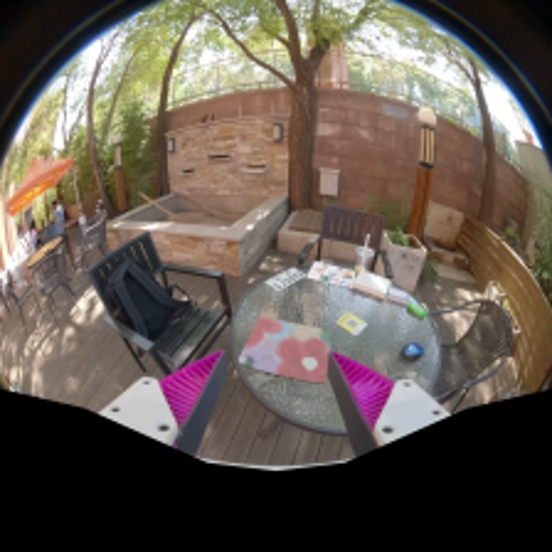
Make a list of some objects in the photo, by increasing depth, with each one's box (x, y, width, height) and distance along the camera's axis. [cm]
1. blue computer mouse: [402, 343, 22, 17], 55.4 cm
2. floral placemat: [239, 318, 91, 64], 61.7 cm
3. yellow square card: [338, 313, 29, 22], 72.1 cm
4. green object: [407, 301, 19, 19], 74.7 cm
5. clear plastic cup: [355, 246, 20, 30], 92.2 cm
6. black backpack: [106, 259, 86, 81], 95.2 cm
7. black armchair: [89, 232, 143, 143], 105.4 cm
8. black wicker chair: [298, 207, 94, 71], 154.9 cm
9. white planter: [380, 232, 46, 61], 183.6 cm

